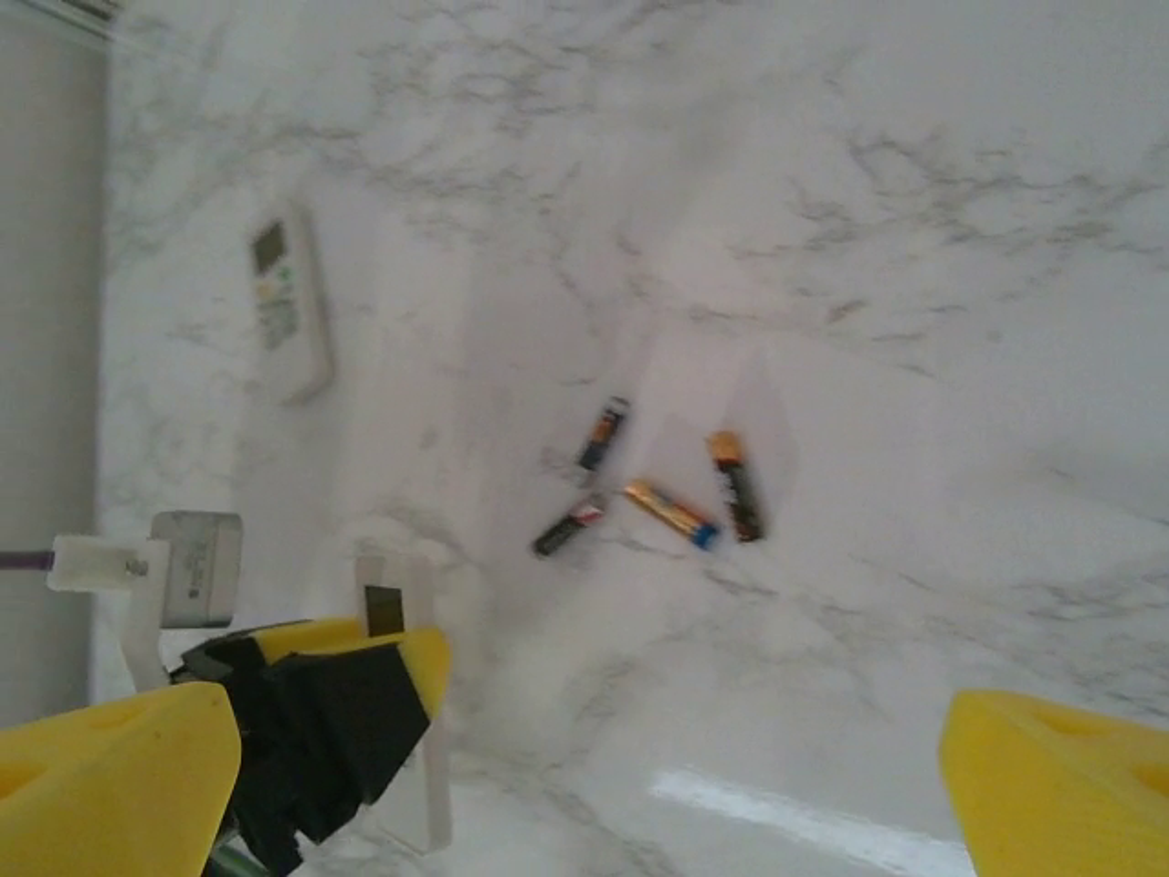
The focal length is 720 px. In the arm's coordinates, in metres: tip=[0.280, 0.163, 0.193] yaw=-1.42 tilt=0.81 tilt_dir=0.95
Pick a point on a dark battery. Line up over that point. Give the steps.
Dark battery: pixel (587, 512)
Where the gripper would land: (920, 595)
Error right in the picture: about -0.130 m
Error up in the picture: about 0.029 m
Picture right, in the arm's axes = (cos(yaw), sin(yaw)) = (cos(-1.42), sin(-1.42)) = (0.150, -0.989)
Picture up, in the arm's axes = (-sin(yaw), cos(yaw)) = (0.989, 0.150)
Move = error right * picture right + error up * picture up = -0.130 * (0.150, -0.989) + 0.029 * (0.989, 0.150) = (0.009, 0.133) m
New position = tip + move = (0.280, 0.163) + (0.009, 0.133) = (0.289, 0.296) m
Length of the move = sqrt(0.009^2 + 0.133^2) = 0.133 m
Already lined up (within 0.02 m)? 0.133 >= 0.02, so no
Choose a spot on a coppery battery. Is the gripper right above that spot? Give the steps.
Coppery battery: pixel (724, 446)
Where the gripper would land: (920, 595)
Error right in the picture: about -0.065 m
Error up in the picture: about 0.053 m
Picture right, in the arm's axes = (cos(yaw), sin(yaw)) = (cos(-1.42), sin(-1.42)) = (0.150, -0.989)
Picture up, in the arm's axes = (-sin(yaw), cos(yaw)) = (0.989, 0.150)
Move = error right * picture right + error up * picture up = -0.065 * (0.150, -0.989) + 0.053 * (0.989, 0.150) = (0.043, 0.072) m
New position = tip + move = (0.280, 0.163) + (0.043, 0.072) = (0.323, 0.235) m
Length of the move = sqrt(0.043^2 + 0.072^2) = 0.084 m
Lined up (within 0.02 m)? 0.084 >= 0.02, so no
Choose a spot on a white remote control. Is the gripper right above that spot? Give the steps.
White remote control: pixel (294, 360)
Where the gripper would land: (920, 595)
Error right in the picture: about -0.347 m
Error up in the picture: about 0.121 m
Picture right, in the arm's axes = (cos(yaw), sin(yaw)) = (cos(-1.42), sin(-1.42)) = (0.150, -0.989)
Picture up, in the arm's axes = (-sin(yaw), cos(yaw)) = (0.989, 0.150)
Move = error right * picture right + error up * picture up = -0.347 * (0.150, -0.989) + 0.121 * (0.989, 0.150) = (0.068, 0.361) m
New position = tip + move = (0.280, 0.163) + (0.068, 0.361) = (0.348, 0.524) m
Length of the move = sqrt(0.068^2 + 0.361^2) = 0.367 m
Lined up (within 0.02 m)? 0.367 >= 0.02, so no
